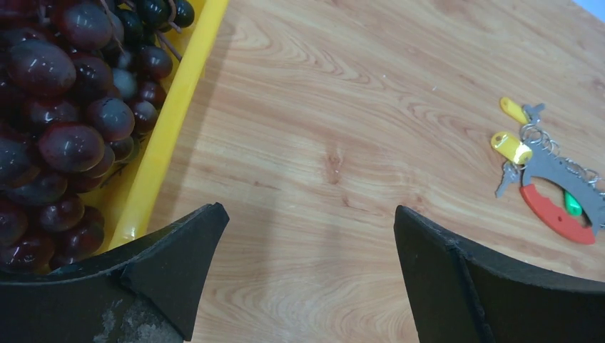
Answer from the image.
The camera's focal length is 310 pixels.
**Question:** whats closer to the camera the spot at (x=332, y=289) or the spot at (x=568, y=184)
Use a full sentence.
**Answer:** Of the two, the spot at (x=332, y=289) and the spot at (x=568, y=184), the one nearest the camera is the spot at (x=332, y=289).

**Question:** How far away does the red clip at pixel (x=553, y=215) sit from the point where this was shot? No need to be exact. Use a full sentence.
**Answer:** The depth of the red clip at pixel (x=553, y=215) is 14 inches.

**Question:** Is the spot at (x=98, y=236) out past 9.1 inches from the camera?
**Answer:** No.

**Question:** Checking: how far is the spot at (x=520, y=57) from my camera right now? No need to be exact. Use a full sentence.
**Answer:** By my estimate, the spot at (x=520, y=57) is 16 inches from the camera.

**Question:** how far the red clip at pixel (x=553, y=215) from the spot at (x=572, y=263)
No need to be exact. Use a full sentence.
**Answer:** The red clip at pixel (x=553, y=215) and the spot at (x=572, y=263) sit about 2 inches from each other.

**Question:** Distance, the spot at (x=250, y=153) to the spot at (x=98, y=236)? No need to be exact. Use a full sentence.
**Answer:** The Euclidean distance from the spot at (x=250, y=153) to the spot at (x=98, y=236) measures 4 inches.

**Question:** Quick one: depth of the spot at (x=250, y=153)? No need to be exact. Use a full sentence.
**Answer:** From the viewpoint of this photo, the spot at (x=250, y=153) is 9 inches away.

